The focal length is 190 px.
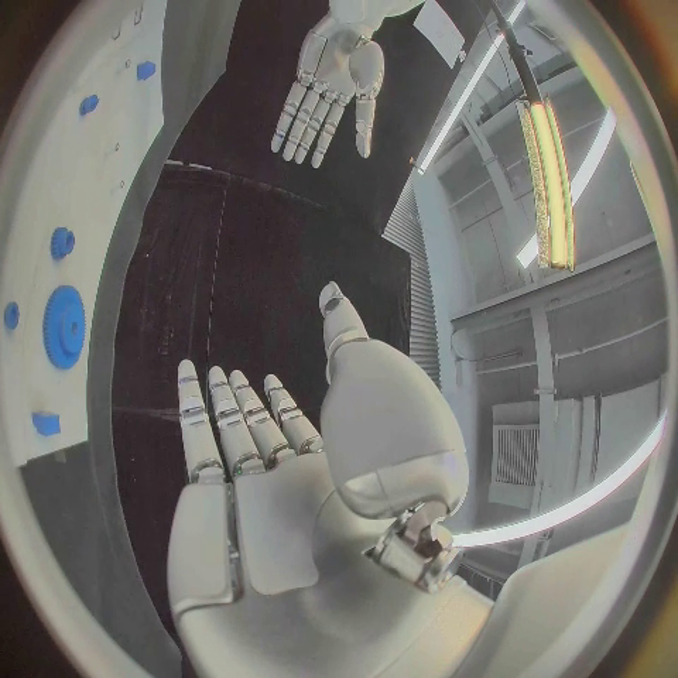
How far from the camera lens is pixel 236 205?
0.694 meters

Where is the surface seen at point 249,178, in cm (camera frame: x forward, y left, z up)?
(72.8, 39.2, 60.3)

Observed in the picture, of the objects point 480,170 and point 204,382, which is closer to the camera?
point 204,382

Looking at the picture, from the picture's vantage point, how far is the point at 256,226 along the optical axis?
0.719 meters

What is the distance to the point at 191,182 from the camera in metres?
0.617

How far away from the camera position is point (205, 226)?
0.654 meters

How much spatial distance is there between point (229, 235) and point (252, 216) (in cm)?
11.9

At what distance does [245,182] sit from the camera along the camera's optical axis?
0.716 meters

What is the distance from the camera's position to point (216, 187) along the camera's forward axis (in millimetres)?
682

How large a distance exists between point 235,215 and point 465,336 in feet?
6.343

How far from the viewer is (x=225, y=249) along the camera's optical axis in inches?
26.09

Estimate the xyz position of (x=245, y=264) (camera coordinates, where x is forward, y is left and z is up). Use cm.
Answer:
(68.7, 34.6, 23.3)

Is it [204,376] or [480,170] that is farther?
[480,170]

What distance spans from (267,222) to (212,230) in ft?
0.802

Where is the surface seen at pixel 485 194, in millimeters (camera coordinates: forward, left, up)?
(1776, -2049, 1547)

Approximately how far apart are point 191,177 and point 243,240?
414mm

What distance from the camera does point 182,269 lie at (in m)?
0.601

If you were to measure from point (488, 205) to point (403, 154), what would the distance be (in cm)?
213.5

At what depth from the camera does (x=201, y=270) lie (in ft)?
2.091

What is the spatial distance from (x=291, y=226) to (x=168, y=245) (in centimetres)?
53.9
